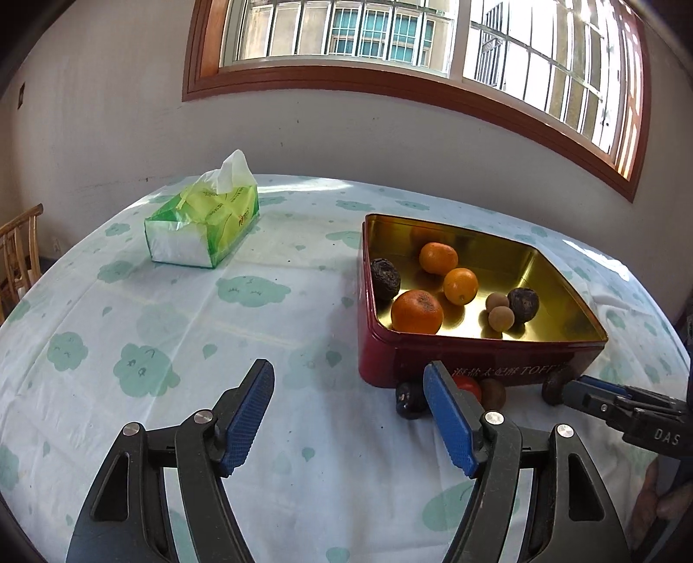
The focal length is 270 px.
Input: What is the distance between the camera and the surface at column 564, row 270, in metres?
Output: 0.355 m.
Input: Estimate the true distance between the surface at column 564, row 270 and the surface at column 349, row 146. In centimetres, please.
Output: 55.7 cm.
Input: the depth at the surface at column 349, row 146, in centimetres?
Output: 59.8 cm.
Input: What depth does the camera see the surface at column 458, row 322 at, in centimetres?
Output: 23.0 cm.
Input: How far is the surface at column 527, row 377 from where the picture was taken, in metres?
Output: 0.169 m.
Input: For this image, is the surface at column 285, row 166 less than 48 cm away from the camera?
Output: No.
